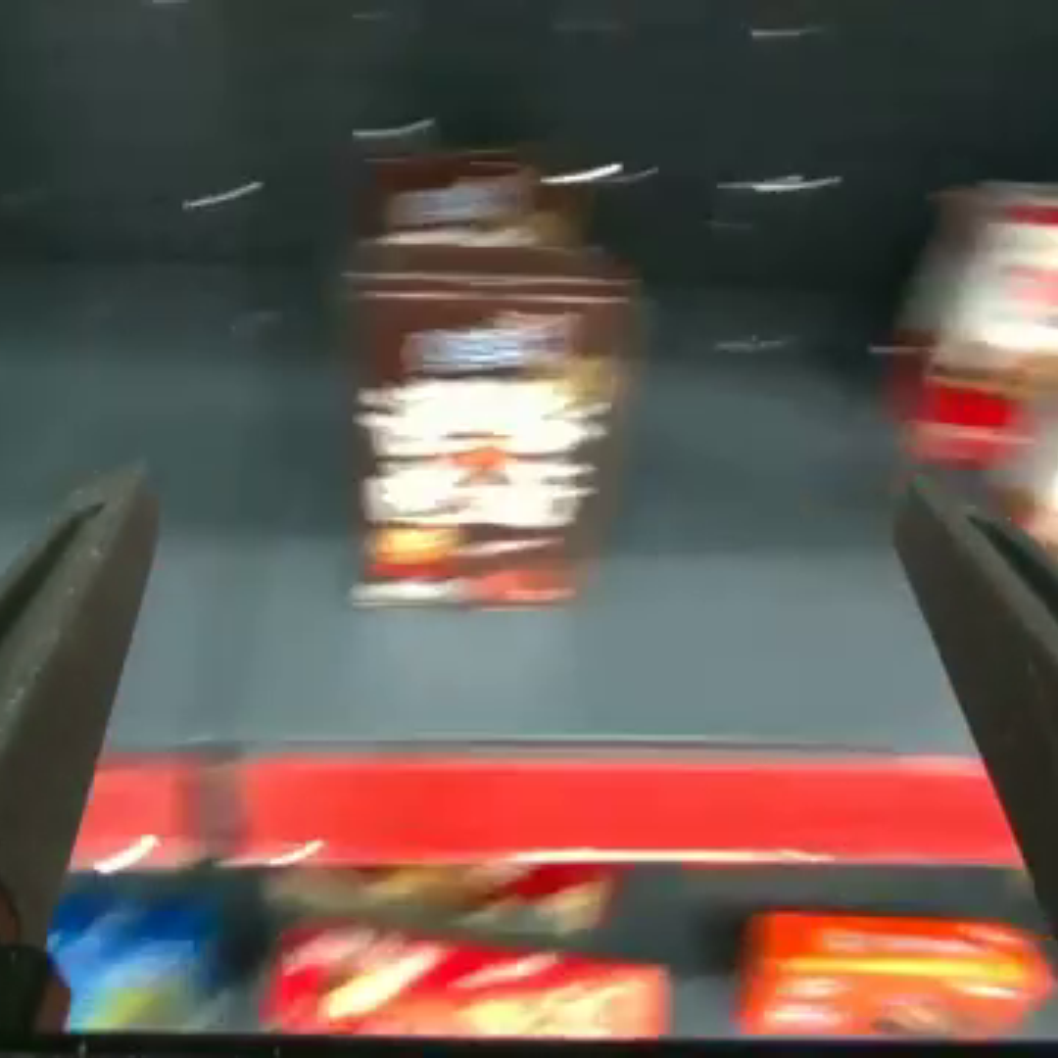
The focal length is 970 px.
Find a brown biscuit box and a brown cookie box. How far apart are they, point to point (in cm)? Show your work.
Brown biscuit box: at (492, 324), depth: about 29.9 cm
Brown cookie box: at (427, 289), depth: about 29.7 cm
Gap across the image: about 2.2 cm
Depth gap = 29.9 - 29.7 = 0.2 cm
Distance = sqrt(gap across the image^2 + depth gap^2) = sqrt(2.2^2 + 0.2^2) = 2.2 cm
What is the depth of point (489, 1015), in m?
0.522
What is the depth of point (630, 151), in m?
0.463
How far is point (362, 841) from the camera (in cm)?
32.3
